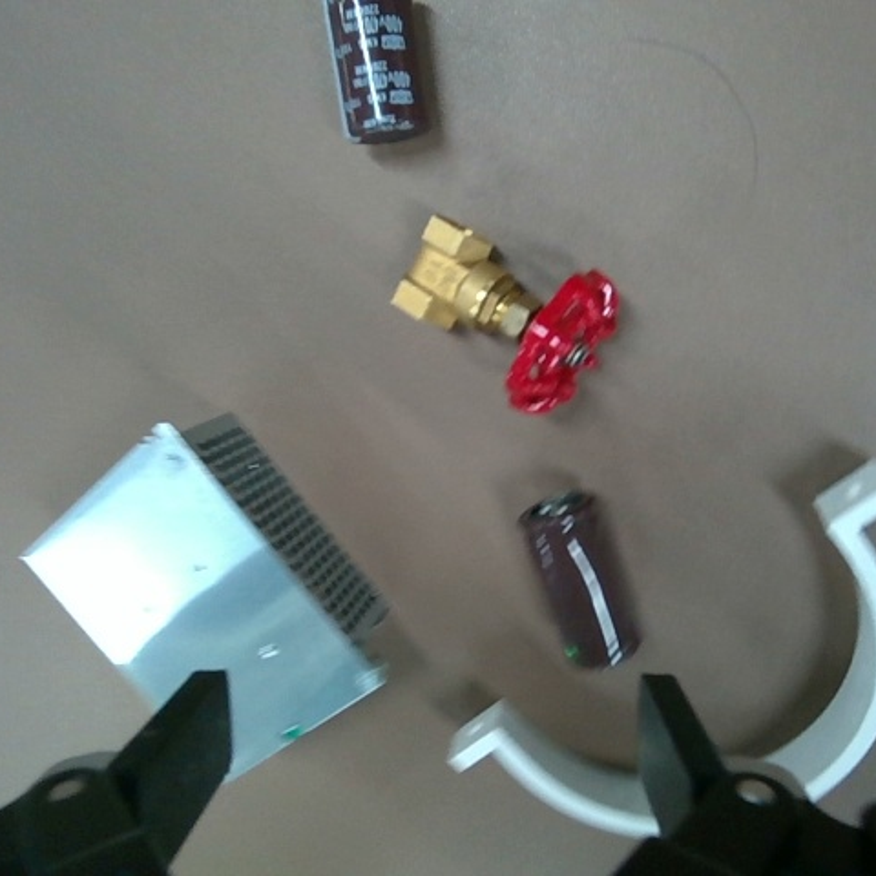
- Give the pixel coordinates of a capacitor.
- (x=583, y=581)
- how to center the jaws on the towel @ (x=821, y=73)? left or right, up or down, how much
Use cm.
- no towel in view
